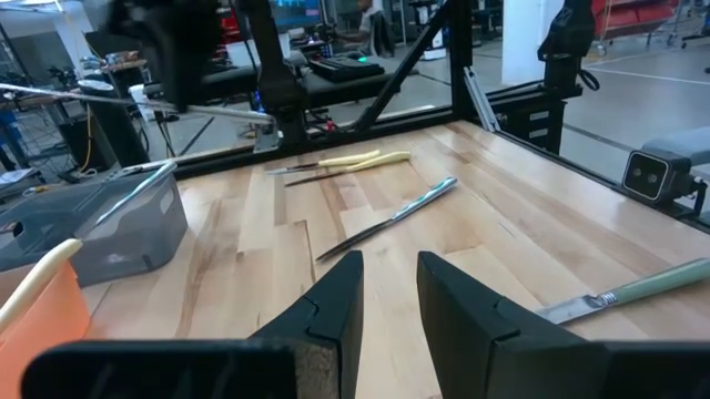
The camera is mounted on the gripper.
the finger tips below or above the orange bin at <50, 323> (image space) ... above
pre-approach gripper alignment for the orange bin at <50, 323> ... left 26 centimeters, down 14 centimeters
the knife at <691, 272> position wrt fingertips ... right 26 centimeters, down 9 centimeters, forward 15 centimeters
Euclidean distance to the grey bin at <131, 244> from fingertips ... 40 centimeters
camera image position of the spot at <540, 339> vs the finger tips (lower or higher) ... lower
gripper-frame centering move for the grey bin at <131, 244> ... left 27 centimeters, down 13 centimeters
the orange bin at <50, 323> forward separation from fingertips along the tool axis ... 14 centimeters
